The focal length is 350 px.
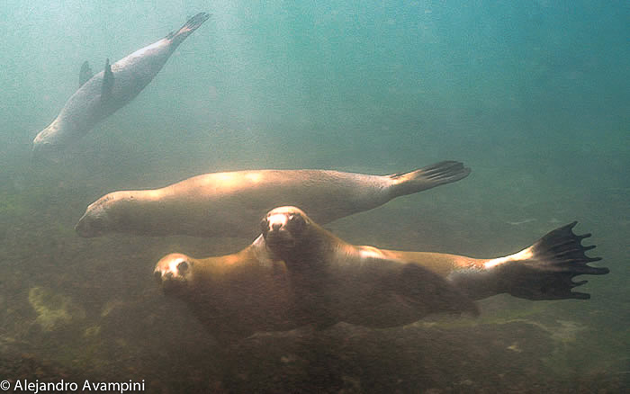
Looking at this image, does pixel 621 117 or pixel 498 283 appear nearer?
pixel 498 283

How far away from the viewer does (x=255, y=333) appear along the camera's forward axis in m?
1.19

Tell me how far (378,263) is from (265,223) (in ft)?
1.43

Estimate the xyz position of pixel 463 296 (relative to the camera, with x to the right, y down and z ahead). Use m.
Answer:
(0.56, 0.38, 1.31)

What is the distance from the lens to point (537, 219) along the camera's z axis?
10.6 feet

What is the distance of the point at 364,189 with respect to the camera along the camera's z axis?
7.59 ft

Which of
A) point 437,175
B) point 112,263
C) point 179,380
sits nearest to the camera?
point 179,380

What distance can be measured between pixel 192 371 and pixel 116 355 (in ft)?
0.99

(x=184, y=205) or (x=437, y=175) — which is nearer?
(x=184, y=205)

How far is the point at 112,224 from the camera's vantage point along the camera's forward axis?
2152 millimetres

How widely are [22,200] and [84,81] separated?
4.42m

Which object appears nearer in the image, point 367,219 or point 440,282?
point 440,282

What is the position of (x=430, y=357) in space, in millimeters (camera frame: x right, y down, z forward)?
(385, 535, 1156)

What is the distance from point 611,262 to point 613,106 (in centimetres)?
2059

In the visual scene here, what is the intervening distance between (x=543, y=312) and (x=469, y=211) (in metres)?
1.86

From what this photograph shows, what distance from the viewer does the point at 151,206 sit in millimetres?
2111

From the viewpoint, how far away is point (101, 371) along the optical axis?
3.63 ft

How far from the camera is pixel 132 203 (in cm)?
214

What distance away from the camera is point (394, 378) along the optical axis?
1.08m

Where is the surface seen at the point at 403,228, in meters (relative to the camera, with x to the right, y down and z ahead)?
(0.67, 0.24, 2.61)

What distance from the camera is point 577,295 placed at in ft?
4.53

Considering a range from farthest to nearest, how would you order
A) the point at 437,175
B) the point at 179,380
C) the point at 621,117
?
the point at 621,117 → the point at 437,175 → the point at 179,380

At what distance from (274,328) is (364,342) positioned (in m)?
0.31
